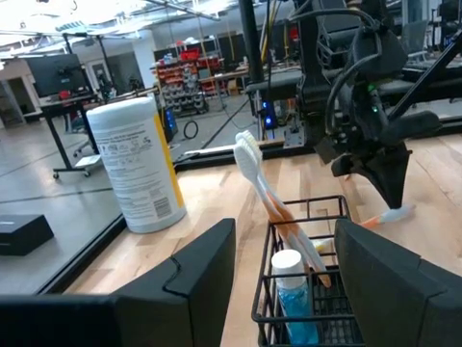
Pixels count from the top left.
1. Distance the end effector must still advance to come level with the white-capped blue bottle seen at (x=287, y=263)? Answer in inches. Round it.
about 4 inches
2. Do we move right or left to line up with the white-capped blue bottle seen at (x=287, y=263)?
right
